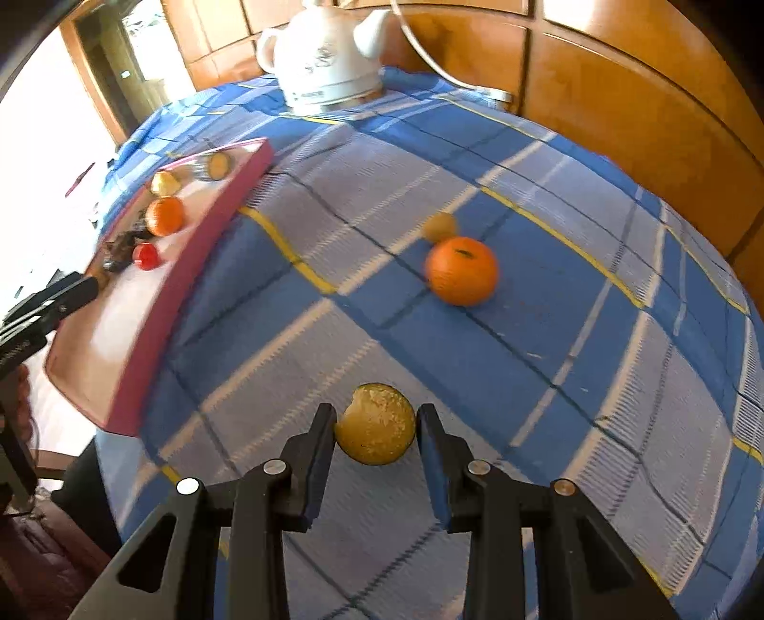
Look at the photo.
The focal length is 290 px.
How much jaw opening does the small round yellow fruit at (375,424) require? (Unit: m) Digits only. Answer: 0.030
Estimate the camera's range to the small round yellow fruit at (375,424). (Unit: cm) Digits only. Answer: 10.8
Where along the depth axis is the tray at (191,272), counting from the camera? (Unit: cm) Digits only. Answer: 18.7
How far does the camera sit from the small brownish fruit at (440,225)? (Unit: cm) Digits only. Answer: 17.7
